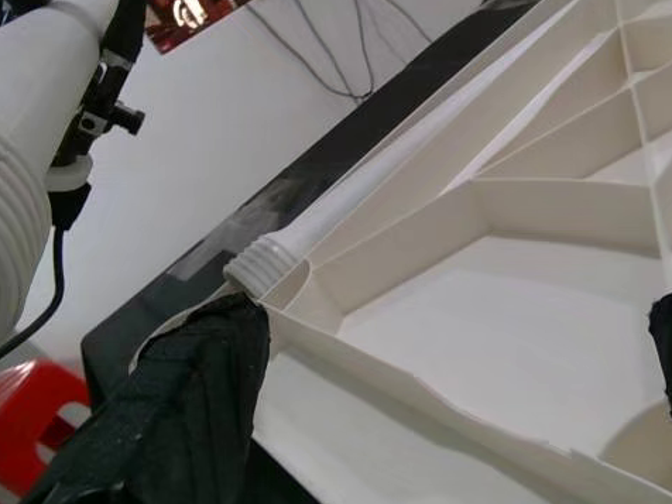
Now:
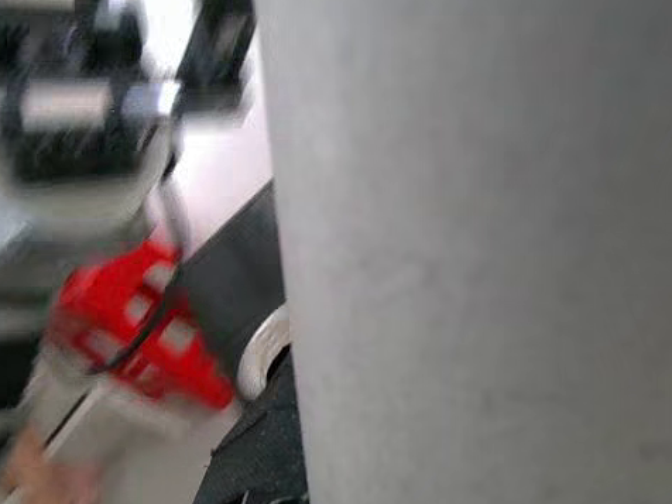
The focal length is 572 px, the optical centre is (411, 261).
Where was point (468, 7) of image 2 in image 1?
out of view
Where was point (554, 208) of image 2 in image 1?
out of view
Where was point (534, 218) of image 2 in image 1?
out of view
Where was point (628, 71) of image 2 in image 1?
out of view
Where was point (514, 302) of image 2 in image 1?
out of view
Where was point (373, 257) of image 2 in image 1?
out of view
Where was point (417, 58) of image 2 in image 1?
out of view
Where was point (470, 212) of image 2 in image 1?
out of view
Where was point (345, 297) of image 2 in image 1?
out of view
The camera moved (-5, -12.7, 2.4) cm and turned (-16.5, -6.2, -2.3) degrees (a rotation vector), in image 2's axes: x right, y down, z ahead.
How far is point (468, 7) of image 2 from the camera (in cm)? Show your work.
Match in image 1: out of view, so can't triangulate
Depth by eye ≈ 4.8 cm
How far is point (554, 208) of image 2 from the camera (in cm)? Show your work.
Match in image 1: out of view, so can't triangulate
Depth by eye ≈ 5.0 cm
